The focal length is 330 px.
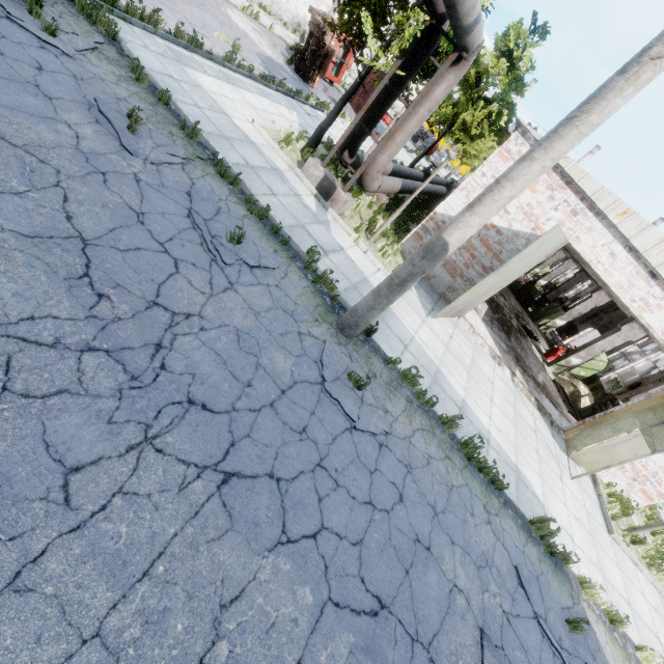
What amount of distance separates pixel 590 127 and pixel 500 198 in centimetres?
119

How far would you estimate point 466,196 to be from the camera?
10.8 meters

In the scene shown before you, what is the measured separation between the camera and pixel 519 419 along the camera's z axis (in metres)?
10.2

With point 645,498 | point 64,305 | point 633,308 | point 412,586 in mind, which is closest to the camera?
point 64,305

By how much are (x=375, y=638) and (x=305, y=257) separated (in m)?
6.28

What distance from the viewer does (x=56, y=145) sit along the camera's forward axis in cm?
473

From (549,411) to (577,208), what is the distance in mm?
7144

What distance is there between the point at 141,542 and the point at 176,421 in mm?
1121

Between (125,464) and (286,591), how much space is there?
79.7 inches

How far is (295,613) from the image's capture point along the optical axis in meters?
3.26

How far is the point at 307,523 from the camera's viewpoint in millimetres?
3877

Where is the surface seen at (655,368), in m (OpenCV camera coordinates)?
(30.15, 3.44, 30.97)

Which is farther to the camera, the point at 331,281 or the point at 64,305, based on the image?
the point at 331,281

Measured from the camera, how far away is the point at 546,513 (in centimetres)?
780

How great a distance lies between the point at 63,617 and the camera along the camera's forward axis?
7.63 ft

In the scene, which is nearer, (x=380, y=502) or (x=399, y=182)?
(x=380, y=502)

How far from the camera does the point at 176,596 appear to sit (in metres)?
2.77

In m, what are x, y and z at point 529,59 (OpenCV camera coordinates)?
(11.08, -15.27, 18.61)

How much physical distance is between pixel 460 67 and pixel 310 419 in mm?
9145

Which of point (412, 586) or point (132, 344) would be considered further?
point (412, 586)

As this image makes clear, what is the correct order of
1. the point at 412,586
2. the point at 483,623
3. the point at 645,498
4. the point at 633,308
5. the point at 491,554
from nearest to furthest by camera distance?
1. the point at 412,586
2. the point at 483,623
3. the point at 491,554
4. the point at 633,308
5. the point at 645,498

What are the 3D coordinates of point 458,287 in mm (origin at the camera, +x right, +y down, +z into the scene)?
(4521, -1581, 11906)

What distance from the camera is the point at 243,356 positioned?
15.4ft
